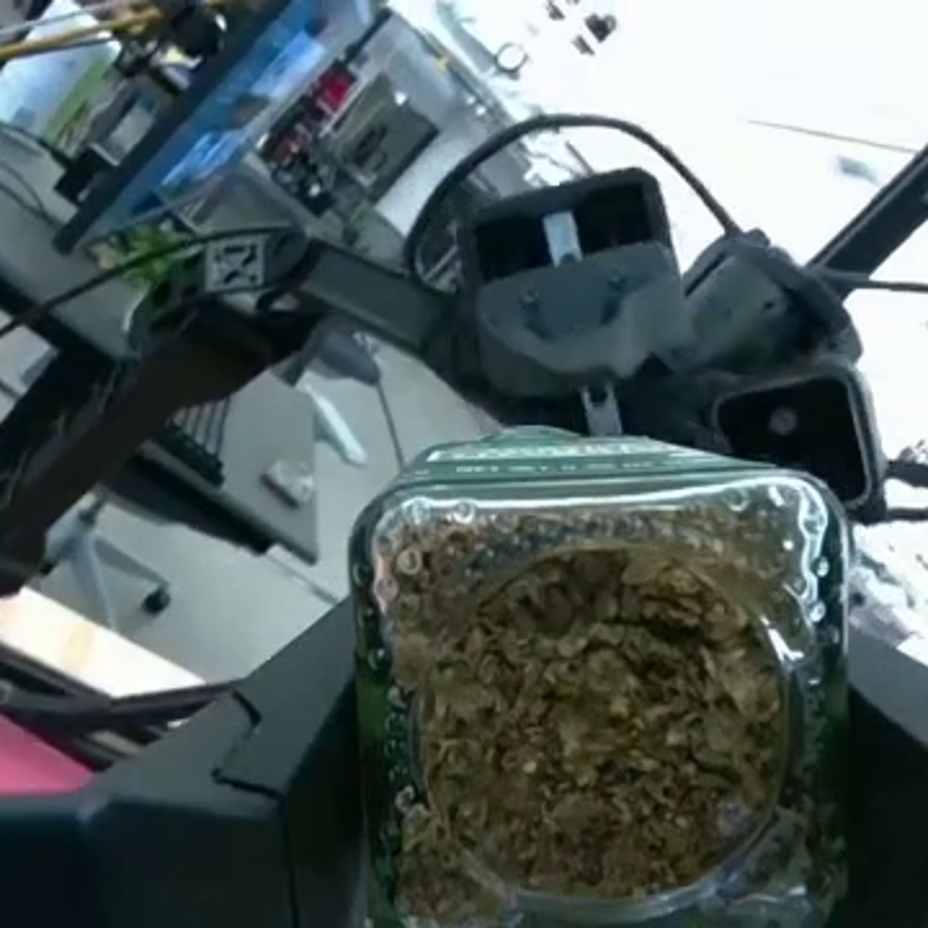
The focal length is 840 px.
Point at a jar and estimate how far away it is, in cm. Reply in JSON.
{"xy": [599, 576], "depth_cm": 7.0}
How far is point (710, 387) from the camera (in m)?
0.274
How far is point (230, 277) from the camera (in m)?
0.485
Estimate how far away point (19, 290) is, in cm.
96.7
